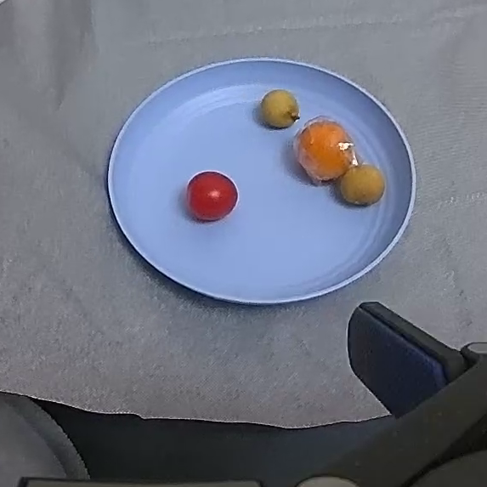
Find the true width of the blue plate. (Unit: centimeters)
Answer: 19.9 cm
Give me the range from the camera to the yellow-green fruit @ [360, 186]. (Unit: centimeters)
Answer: 38.6 cm
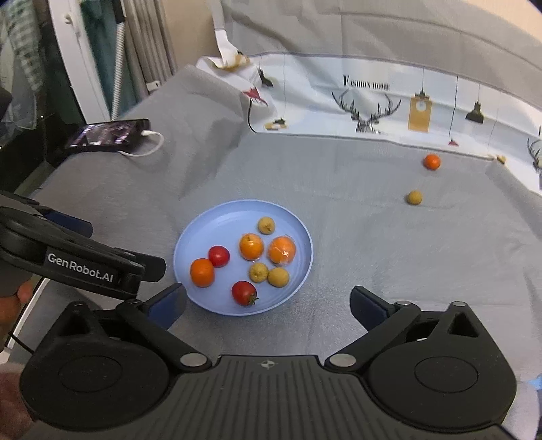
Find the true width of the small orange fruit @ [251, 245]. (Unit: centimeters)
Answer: 3.4 cm
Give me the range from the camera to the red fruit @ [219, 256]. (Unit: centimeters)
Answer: 34.9 cm
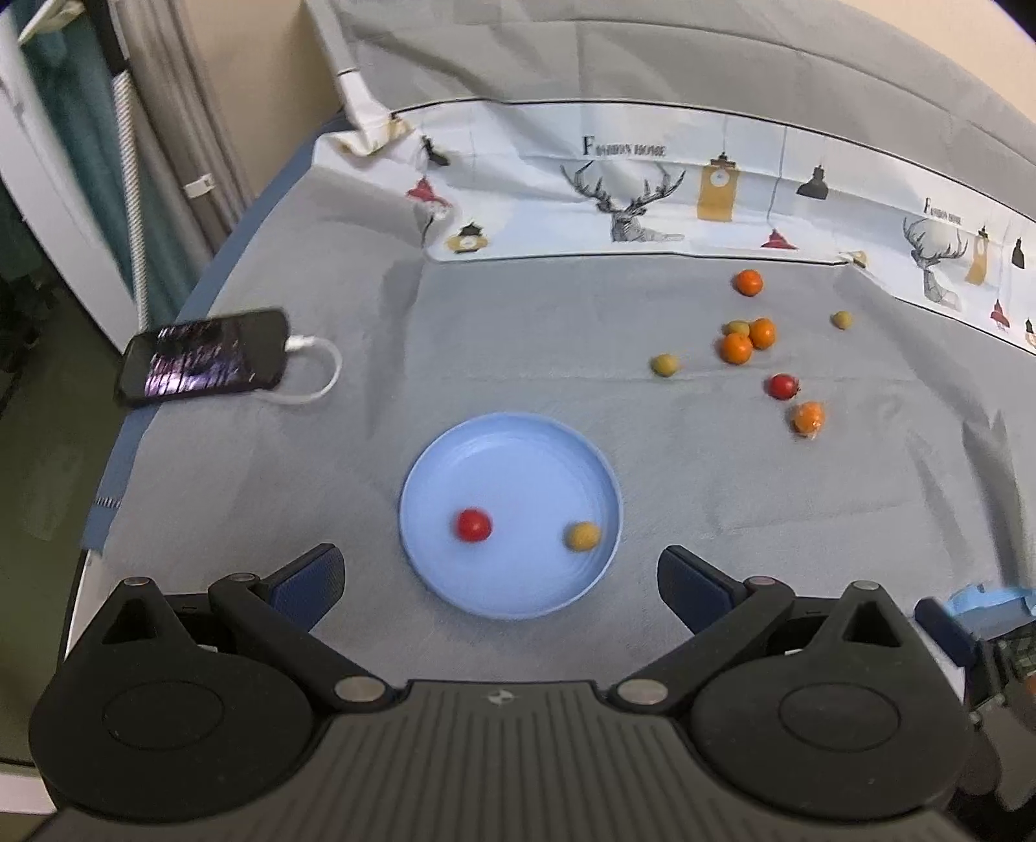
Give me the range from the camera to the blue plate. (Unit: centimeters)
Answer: 46.4 cm
